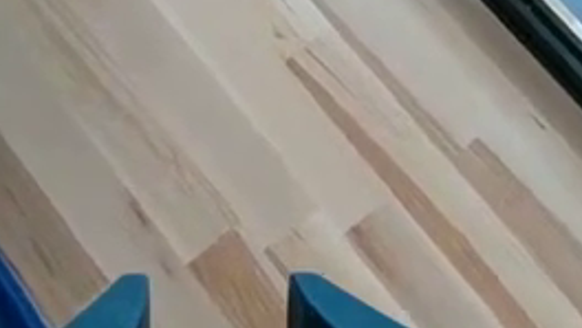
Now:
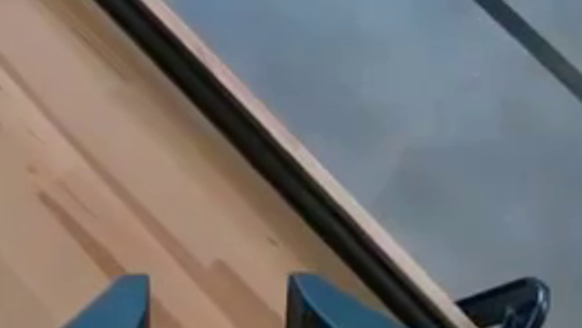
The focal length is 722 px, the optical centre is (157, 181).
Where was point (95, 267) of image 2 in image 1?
[345, 140]
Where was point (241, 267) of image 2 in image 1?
[501, 147]
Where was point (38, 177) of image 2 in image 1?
[285, 42]
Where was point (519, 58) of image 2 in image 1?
out of view
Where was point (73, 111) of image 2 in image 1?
out of view
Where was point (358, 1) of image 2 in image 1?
out of view
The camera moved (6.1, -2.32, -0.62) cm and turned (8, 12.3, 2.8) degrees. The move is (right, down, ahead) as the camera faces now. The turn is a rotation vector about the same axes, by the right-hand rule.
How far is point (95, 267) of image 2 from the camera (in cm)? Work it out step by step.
In image 1: (345, 140)
Lens distortion: small
Corrected for the turn = (345, 140) rotated by (-8, -12.3, -2.8) degrees = (186, 236)
Shift in x = 186 − 95 = 91 px
Pixels from centre = 186 − 157 = 29 px
Depth = (focal length × move right − pixels from centre × move ahead) ÷ shift = (722 × 6.1 − 29 × (-0.62)) ÷ 91 = (4404.2 − (-17.98)) ÷ 91 = 4422.18 ÷ 91 = 48.6 cm
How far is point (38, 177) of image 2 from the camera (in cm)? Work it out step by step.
In image 1: (285, 42)
Lens distortion: small
Corrected for the turn = (285, 42) rotated by (-8, -12.3, -2.8) degrees = (123, 144)
Shift in x = 123 − 38 = 85 px
Pixels from centre = 123 − 157 = -34 px
Depth = (focal length × move right − pixels from centre × move ahead) ÷ shift = (722 × 6.1 − (-34) × (-0.62)) ÷ 85 = (4404.2 − 21.08) ÷ 85 = 4383.12 ÷ 85 = 51.6 cm
